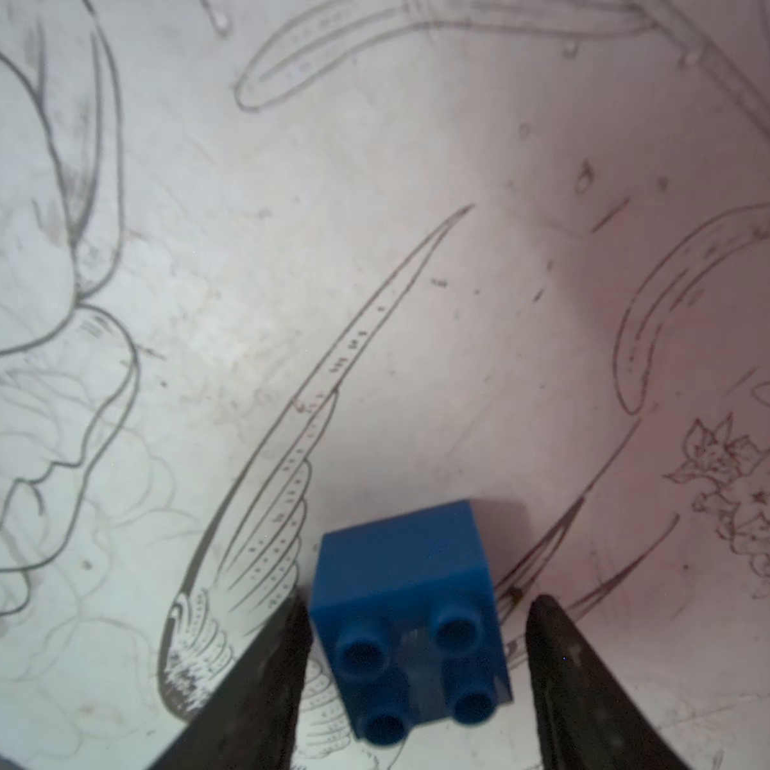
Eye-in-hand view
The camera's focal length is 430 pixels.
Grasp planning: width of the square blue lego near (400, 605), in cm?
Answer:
Approx. 3.0 cm.
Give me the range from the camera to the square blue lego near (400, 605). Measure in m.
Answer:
Approx. 0.073 m.
